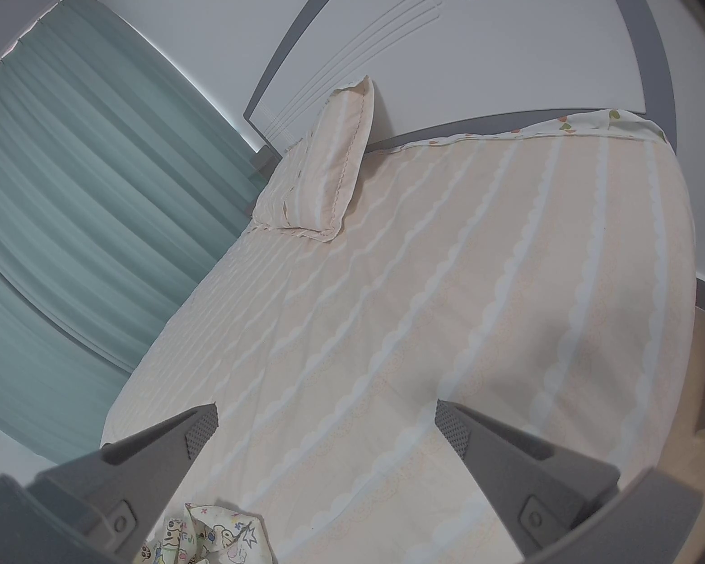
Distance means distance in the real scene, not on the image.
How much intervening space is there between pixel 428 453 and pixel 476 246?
228mm

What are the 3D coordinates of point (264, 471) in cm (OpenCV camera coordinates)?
(-9.7, 22.6, 21.4)

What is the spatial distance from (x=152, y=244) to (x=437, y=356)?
1624mm

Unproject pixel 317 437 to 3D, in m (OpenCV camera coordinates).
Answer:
(-0.033, 0.167, 0.218)

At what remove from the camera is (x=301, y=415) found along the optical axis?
0.248 m

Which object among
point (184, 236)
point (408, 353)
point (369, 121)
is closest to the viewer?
point (408, 353)

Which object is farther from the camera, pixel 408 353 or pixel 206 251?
pixel 206 251

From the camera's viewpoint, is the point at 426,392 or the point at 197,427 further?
the point at 426,392

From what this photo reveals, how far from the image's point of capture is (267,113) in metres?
0.887

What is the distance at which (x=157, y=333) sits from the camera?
123.8 centimetres

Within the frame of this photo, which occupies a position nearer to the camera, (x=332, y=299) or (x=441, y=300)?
(x=441, y=300)

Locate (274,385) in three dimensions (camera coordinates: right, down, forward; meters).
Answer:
(-0.108, 0.148, 0.301)

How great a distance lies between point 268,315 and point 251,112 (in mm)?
1104

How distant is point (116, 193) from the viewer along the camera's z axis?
91.4 cm

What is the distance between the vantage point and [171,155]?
3.540 feet

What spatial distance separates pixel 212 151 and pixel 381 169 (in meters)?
1.307

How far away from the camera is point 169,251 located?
3.935ft

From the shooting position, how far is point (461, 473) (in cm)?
13.9

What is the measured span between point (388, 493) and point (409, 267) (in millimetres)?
253

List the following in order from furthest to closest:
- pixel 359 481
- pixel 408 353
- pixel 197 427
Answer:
1. pixel 408 353
2. pixel 359 481
3. pixel 197 427

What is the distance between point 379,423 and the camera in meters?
0.200

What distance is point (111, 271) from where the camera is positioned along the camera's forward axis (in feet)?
3.231

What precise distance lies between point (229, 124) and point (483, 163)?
1.562 metres
